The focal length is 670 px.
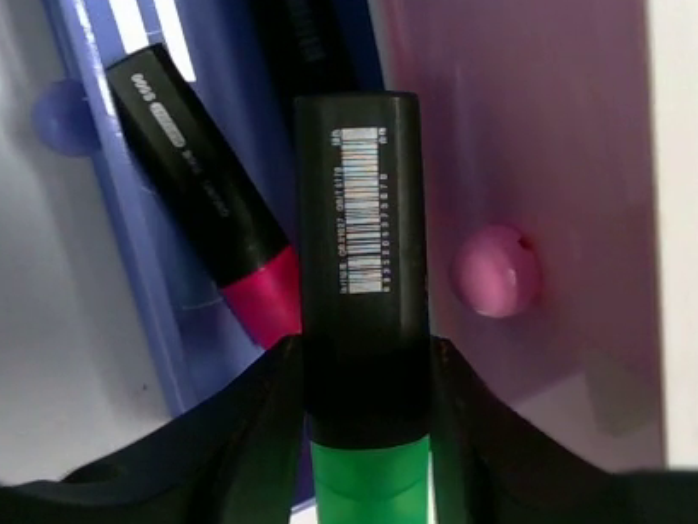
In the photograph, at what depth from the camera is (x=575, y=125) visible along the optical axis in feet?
0.344

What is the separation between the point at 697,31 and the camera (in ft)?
0.297

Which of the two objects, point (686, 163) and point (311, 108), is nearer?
point (686, 163)

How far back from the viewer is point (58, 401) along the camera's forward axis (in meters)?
0.224

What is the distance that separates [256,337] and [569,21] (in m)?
0.156

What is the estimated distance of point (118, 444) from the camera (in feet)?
0.773

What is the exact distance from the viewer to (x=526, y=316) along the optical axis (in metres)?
0.134

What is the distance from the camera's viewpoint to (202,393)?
242mm

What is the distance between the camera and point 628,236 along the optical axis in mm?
102

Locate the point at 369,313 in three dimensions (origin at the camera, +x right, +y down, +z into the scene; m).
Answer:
(0.004, 0.010, 0.133)

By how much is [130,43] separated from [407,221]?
0.398ft

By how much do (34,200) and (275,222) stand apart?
72 millimetres

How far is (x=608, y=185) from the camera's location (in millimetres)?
102

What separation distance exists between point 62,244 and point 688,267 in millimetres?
181

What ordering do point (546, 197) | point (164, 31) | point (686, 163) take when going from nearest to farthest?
point (686, 163), point (546, 197), point (164, 31)

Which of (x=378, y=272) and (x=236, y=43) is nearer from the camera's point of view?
(x=378, y=272)

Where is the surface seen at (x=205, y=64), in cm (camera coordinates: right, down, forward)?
(-4.5, -6.3, 21.7)

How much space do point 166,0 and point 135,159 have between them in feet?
0.161

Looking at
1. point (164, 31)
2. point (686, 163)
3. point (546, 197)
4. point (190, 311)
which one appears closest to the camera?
point (686, 163)

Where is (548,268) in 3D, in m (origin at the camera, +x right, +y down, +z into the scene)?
(0.038, 0.001, 0.123)

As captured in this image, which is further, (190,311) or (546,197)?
(190,311)

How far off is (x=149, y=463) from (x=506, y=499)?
0.042 m

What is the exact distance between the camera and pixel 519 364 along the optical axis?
14.1 cm
